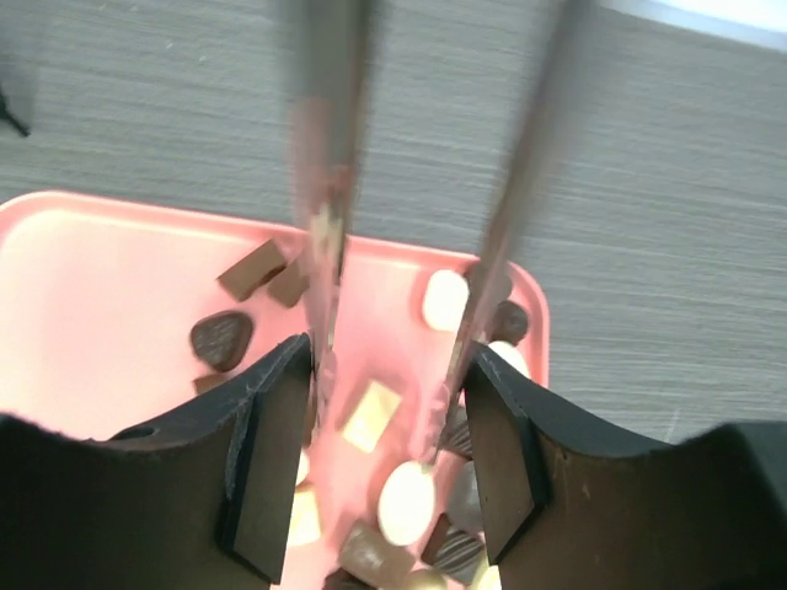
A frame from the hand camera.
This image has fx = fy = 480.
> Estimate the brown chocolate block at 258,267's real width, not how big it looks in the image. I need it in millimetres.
Approximately 17 mm.
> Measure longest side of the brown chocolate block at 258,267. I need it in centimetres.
It's about 3.4 cm long.
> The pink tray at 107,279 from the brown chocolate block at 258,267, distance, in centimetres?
About 8.0 cm apart.
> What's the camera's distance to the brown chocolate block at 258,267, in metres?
I'd say 0.250 m.
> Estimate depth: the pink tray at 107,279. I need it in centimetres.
25.1 cm.
